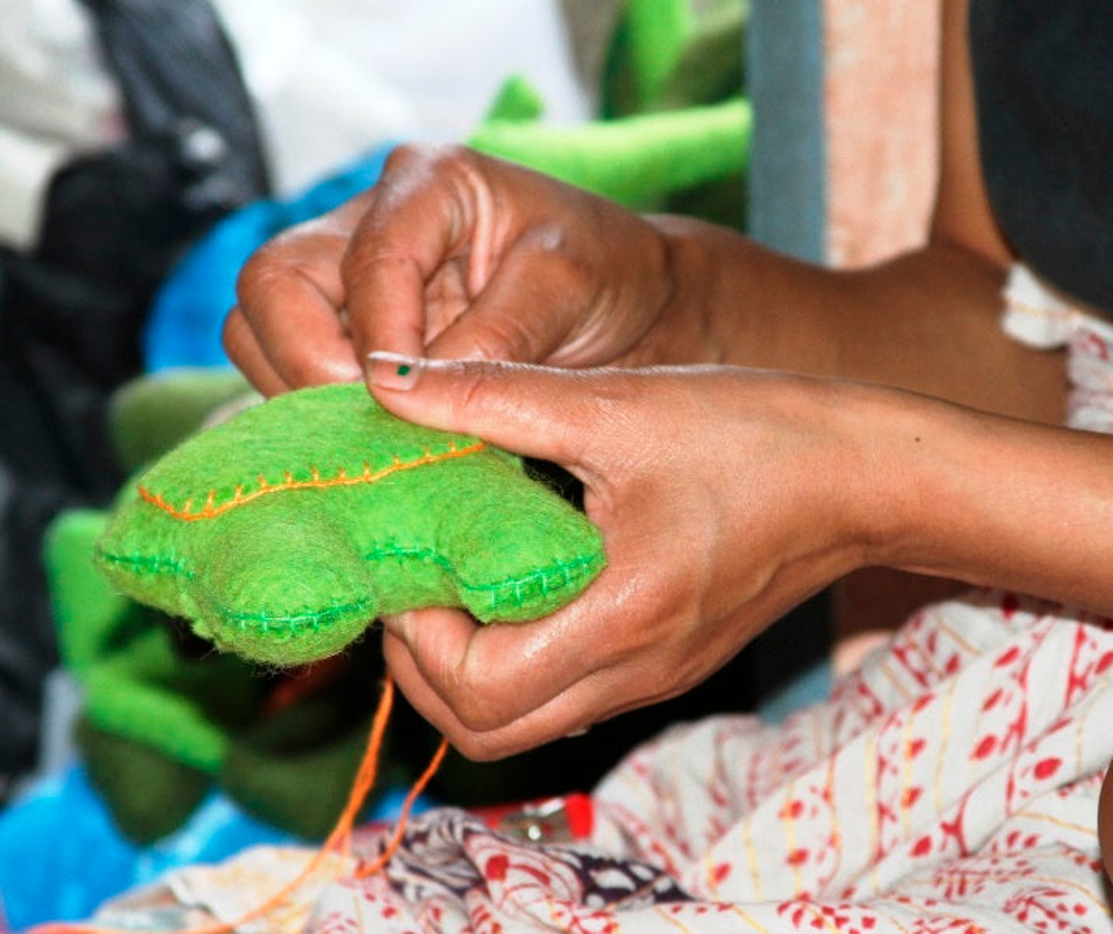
How long is it, the green felt toy at <340, 530>? Answer in mm.

115 millimeters

